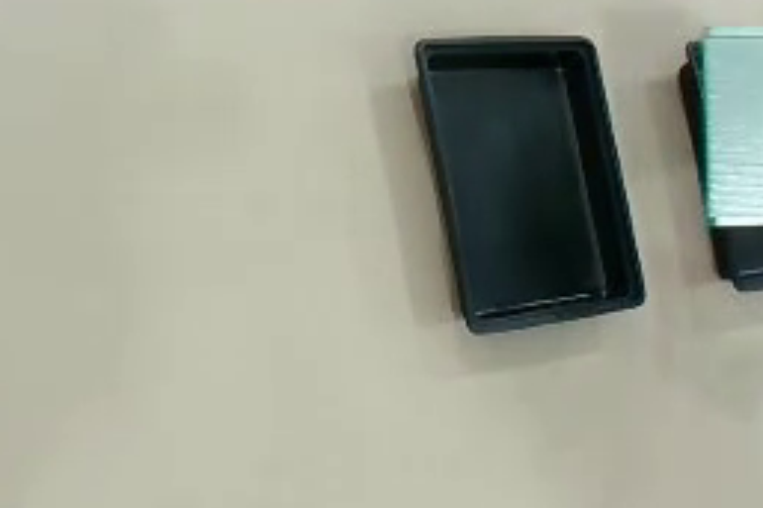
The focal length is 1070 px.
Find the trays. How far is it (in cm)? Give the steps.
Position in the image: (529, 182)
Opposite edges: (502, 37), (556, 323)
Apparent size = √((556 - 502)² + (323 - 37)²) = 291 px
Actual size ≈ 19.1 cm
Depth = focal length × actual size / apparent size = 1070 × 19.1 / 291 = 70.2 cm
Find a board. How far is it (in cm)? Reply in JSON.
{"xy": [758, 102], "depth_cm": 60.1}
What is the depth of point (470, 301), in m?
0.65
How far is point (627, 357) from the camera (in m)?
0.73
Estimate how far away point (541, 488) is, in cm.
69.1
